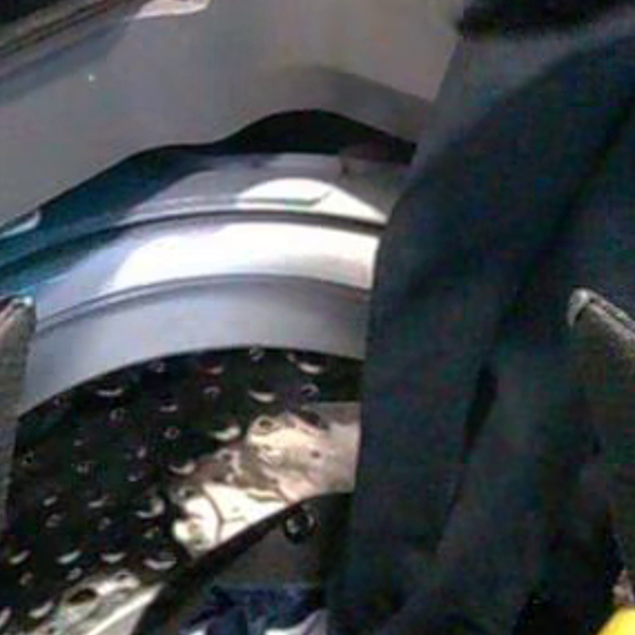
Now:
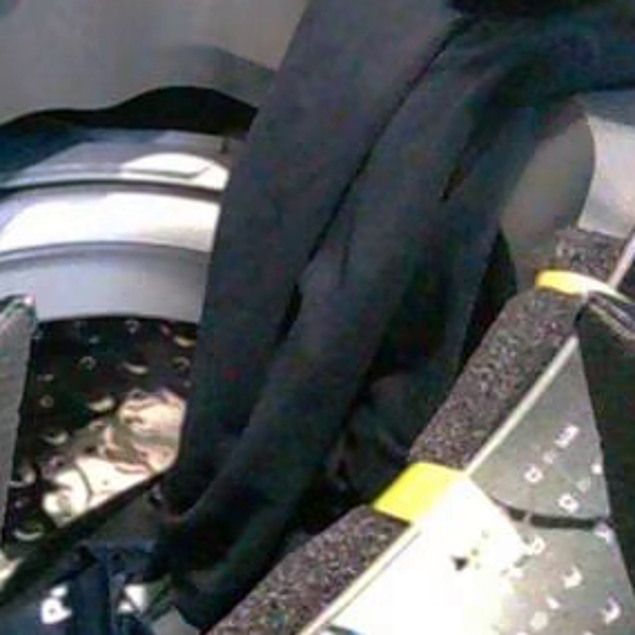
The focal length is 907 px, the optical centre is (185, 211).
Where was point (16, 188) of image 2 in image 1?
[128, 225]
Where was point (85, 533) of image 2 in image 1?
[219, 568]
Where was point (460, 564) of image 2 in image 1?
out of view
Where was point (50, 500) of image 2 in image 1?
[180, 528]
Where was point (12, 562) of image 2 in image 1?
[147, 598]
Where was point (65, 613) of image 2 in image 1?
out of view
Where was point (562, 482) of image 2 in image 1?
out of view
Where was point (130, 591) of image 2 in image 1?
out of view
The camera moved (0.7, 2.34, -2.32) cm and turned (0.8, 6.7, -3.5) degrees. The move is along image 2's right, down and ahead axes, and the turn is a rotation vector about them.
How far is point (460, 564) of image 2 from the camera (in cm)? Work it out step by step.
Same point in image 1: out of view, so can't triangulate
Depth by eye ≈ 17.3 cm
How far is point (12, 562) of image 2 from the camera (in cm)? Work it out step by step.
Same point in image 1: (147, 598)
Lens distortion: small
Without the rotation = (147, 598) rotated by (-0.8, -6.7, 3.5) degrees = (15, 612)
Shift in y = 612 - 562 = 50 px
Pixels from centre = 612 - 211 = 401 px
Depth = (focal length · move down - pixels from centre · move ahead) / shift = (907 · 2.34 - 401 · (-2.32)) / 50 = (2122.38 - (-930.32)) / 50 = 3052.7 / 50 = 61.1 cm
